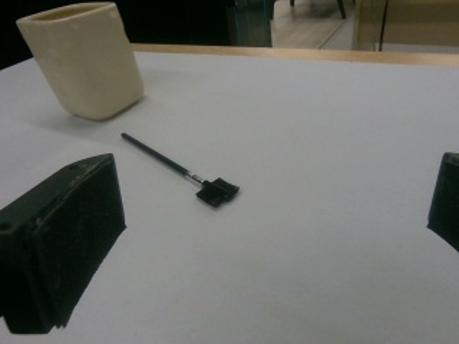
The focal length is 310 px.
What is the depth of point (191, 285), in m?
0.179
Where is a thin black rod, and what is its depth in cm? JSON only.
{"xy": [154, 154], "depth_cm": 28.4}
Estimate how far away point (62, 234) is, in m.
0.066
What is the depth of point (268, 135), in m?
0.293
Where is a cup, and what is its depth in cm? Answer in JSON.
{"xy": [73, 33], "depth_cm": 29.7}
